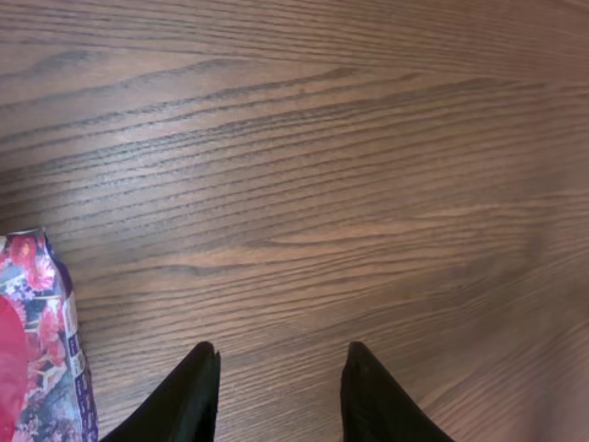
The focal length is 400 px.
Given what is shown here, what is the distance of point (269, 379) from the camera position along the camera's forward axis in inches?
11.08

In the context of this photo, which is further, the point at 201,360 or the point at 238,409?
the point at 238,409

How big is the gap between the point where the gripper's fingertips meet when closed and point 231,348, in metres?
0.18

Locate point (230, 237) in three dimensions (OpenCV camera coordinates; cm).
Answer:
(-4.2, 1.1, 26.0)

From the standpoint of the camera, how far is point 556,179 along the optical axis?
46.1 cm

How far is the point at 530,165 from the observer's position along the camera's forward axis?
434 mm

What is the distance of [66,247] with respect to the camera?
0.21 metres

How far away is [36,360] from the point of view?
6.18 inches

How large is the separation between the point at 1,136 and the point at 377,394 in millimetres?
217

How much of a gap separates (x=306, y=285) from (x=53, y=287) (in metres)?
0.17

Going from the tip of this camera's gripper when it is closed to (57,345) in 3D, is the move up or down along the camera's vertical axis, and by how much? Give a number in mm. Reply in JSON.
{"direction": "down", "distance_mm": 19}

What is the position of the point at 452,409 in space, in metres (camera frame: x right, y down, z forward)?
(0.151, 0.180, 0.386)

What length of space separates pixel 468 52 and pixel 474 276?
0.691 feet

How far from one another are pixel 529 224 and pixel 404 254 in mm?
187

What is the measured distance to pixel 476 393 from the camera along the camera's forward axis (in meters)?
0.41

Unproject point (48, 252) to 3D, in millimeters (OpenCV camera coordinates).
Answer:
(-103, 13, 161)

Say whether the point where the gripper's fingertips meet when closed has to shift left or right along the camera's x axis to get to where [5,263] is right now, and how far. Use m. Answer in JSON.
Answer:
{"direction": "left", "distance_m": 0.110}

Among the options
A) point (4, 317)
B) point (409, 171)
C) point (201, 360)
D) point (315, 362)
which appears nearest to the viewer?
point (201, 360)

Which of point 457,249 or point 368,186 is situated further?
point 457,249

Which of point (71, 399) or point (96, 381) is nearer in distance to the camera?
point (71, 399)

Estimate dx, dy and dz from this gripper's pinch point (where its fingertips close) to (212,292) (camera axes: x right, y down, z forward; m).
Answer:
(-0.047, 0.013, 0.161)

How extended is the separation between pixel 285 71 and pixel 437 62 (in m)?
0.15

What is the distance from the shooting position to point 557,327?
47.8 cm

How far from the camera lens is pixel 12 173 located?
0.20 m

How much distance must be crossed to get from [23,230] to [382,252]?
0.25 metres

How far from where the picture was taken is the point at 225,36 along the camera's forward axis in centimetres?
25.2

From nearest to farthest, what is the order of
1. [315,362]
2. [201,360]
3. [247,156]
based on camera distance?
1. [201,360]
2. [247,156]
3. [315,362]
